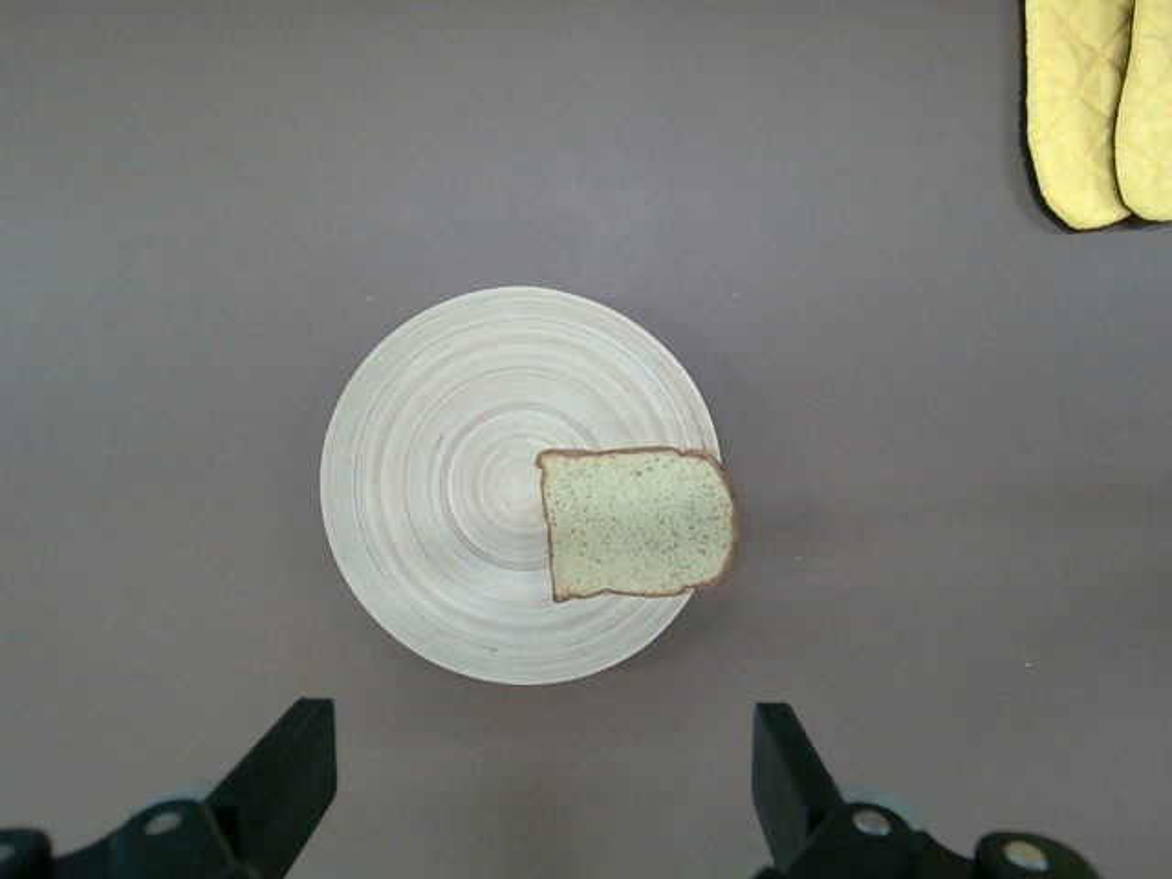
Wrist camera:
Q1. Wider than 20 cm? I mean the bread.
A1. no

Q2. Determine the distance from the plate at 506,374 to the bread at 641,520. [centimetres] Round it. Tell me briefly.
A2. Estimated: 15 cm.

